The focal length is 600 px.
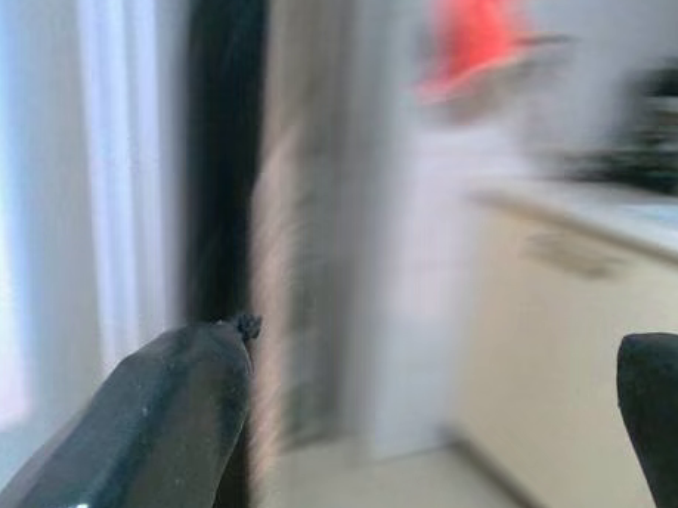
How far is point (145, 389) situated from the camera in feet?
0.23

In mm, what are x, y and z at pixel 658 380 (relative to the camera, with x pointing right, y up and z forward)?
(47, -19, 85)

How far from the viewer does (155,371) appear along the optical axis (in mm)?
74

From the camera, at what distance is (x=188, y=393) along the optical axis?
2.95 inches

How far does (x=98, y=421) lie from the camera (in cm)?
6.6

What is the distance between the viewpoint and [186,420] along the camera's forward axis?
74 millimetres

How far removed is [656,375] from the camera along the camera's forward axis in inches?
3.35

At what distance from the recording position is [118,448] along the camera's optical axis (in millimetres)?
63

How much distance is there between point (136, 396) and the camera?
0.07 meters

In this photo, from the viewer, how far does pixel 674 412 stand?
8.0cm

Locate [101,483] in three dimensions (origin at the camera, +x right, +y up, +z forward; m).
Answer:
(-0.024, -0.023, 0.060)
